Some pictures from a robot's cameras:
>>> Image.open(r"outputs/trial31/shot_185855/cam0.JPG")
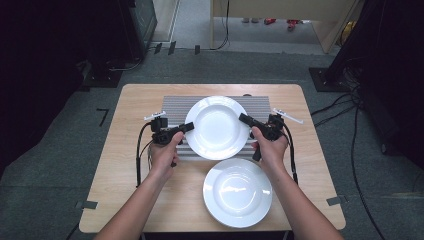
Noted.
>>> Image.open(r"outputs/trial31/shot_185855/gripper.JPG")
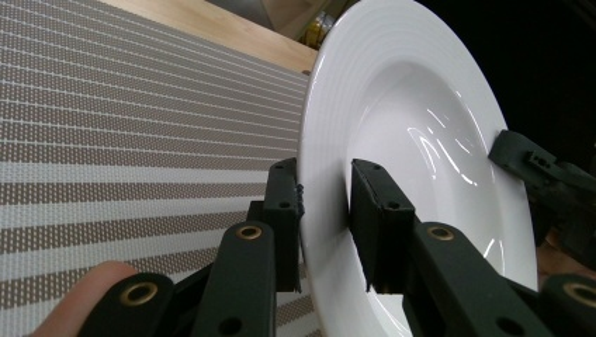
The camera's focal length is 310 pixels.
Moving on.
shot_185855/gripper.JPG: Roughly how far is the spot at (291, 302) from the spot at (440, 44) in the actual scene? 19.1 centimetres.
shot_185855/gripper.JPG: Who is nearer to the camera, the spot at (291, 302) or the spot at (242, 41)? The spot at (291, 302).
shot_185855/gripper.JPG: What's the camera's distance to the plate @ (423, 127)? 18.9 centimetres.
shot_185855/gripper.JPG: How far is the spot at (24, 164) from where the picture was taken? 14.9 centimetres.
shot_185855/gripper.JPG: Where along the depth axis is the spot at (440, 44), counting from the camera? 18.3 centimetres.
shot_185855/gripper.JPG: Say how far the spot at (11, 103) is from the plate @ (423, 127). 23.1 centimetres.
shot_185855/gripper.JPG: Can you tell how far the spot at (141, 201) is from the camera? 17.7 centimetres.
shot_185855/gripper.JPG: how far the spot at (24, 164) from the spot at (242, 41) 25.4 centimetres.
